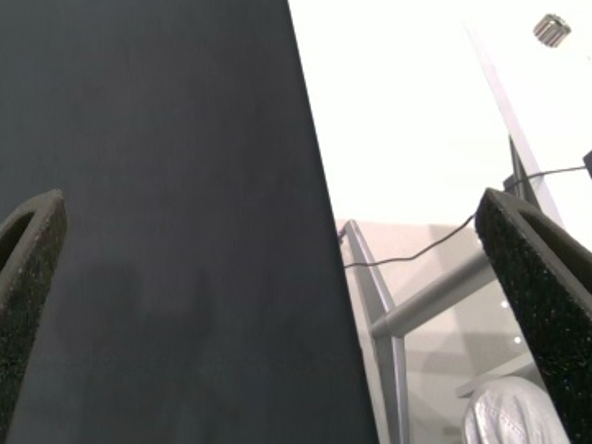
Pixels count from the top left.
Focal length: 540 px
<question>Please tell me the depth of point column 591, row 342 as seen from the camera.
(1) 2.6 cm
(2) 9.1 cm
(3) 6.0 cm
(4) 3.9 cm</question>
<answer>2</answer>
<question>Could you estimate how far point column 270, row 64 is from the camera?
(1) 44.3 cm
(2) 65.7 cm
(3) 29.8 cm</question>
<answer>2</answer>
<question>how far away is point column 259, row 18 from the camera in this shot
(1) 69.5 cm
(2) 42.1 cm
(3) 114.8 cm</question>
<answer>1</answer>
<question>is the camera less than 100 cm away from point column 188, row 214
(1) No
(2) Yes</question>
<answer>2</answer>
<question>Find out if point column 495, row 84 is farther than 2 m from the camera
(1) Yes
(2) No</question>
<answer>2</answer>
